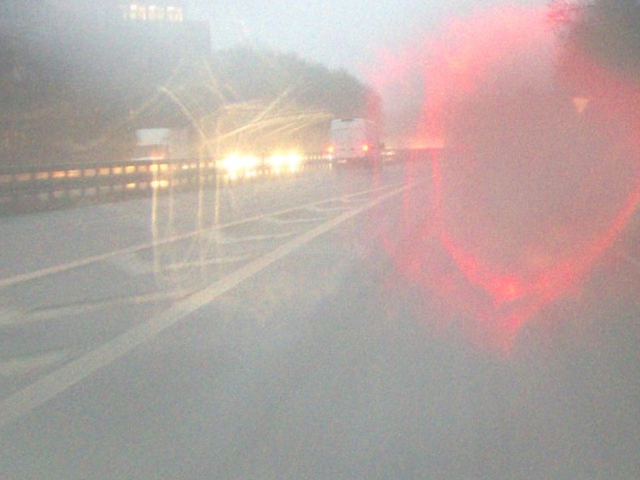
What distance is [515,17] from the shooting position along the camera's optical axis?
4740cm

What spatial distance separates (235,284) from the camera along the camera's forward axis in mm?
16166

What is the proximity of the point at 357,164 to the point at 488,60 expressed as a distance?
25.3 m

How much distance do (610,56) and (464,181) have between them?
2170cm

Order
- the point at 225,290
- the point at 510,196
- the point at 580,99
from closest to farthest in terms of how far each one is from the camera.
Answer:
the point at 225,290, the point at 510,196, the point at 580,99

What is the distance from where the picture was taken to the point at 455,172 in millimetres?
26930

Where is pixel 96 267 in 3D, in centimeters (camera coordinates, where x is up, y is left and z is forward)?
(-31, 280, 1871)

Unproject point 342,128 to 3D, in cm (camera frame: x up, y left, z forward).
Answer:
(539, -116, 7296)

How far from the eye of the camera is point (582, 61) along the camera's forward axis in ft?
155

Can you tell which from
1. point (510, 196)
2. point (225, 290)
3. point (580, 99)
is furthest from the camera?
point (580, 99)

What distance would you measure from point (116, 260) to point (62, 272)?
1.87 m

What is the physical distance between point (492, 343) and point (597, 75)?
3745cm

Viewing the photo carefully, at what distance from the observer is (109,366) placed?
411 inches

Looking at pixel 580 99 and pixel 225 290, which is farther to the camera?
pixel 580 99

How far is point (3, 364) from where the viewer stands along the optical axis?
10.7 m

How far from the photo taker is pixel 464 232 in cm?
2708

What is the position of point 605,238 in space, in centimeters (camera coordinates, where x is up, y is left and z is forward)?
(1, -955, 4752)

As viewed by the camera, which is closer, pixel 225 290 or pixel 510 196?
pixel 225 290

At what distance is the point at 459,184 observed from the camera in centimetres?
2691

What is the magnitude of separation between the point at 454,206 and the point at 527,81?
70.8ft

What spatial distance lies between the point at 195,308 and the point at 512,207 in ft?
44.8

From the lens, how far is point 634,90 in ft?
154
